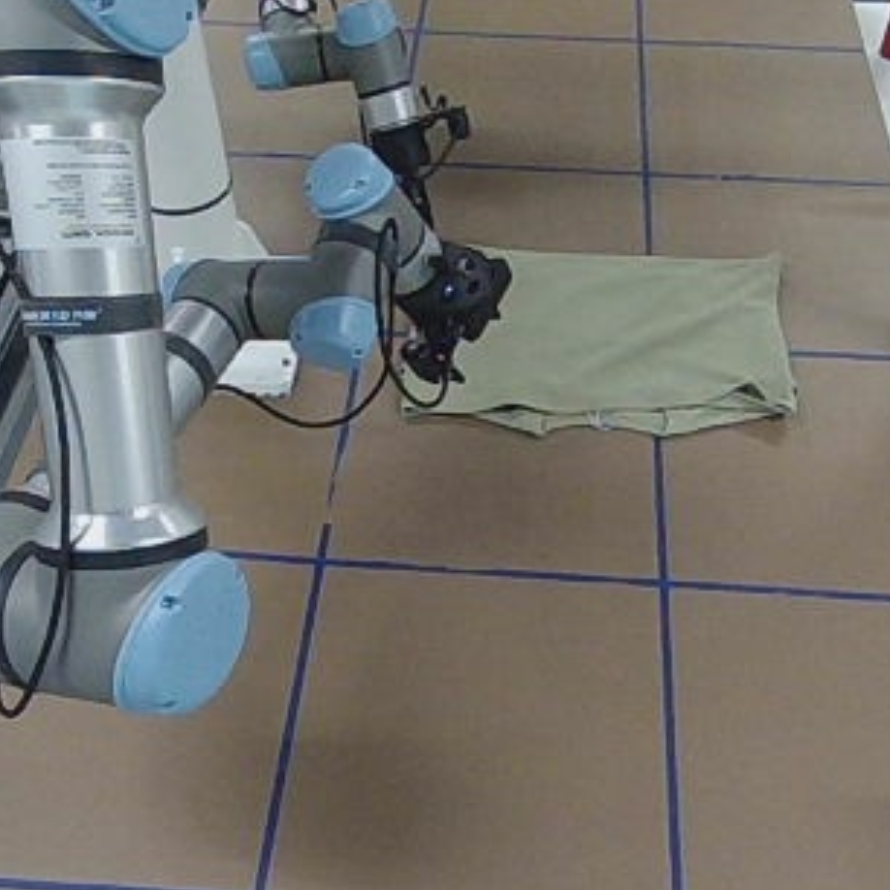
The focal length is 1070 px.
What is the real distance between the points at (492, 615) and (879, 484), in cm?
51.9
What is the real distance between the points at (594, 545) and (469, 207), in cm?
66.7
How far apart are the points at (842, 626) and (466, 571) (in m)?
0.426
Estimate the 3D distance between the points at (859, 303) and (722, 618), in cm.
59.0
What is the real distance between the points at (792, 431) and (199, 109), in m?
0.809
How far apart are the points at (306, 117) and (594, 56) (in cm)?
52.5
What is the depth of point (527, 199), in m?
1.649
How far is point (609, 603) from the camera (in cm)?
121.9
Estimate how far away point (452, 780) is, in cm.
109.0
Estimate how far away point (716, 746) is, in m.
1.115
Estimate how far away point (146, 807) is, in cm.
107.2
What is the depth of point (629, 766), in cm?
109.9
